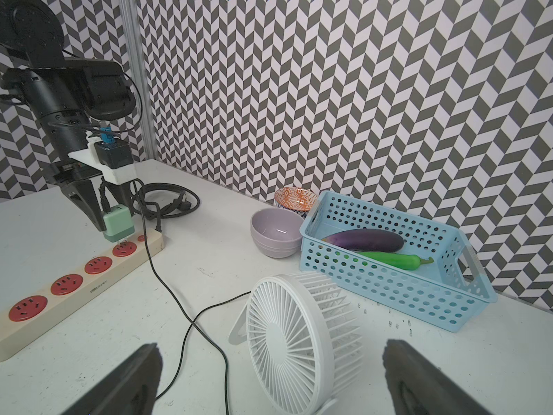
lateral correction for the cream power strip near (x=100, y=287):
0.242 m left
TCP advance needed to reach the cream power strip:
0.209 m
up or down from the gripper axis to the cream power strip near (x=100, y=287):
down
